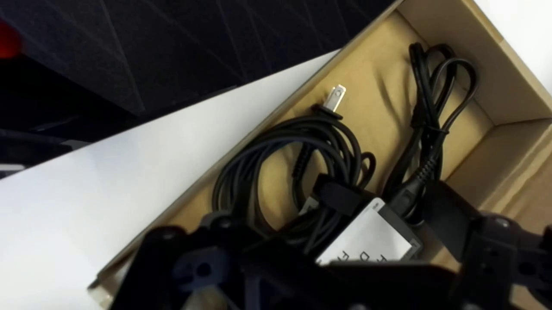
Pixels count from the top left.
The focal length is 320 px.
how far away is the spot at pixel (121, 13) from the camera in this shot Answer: ~90.1 centimetres
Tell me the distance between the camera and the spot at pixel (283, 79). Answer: ~21.4 centimetres
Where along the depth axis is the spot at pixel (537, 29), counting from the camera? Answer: ~25.2 centimetres
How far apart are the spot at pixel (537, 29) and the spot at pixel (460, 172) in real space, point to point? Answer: ~14.1 centimetres
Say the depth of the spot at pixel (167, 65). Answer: ~92.6 centimetres
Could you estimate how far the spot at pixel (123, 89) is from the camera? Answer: ~90.6 centimetres
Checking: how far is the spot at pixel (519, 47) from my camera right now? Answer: ~24.8 centimetres
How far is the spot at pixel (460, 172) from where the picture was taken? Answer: ~22.2 centimetres
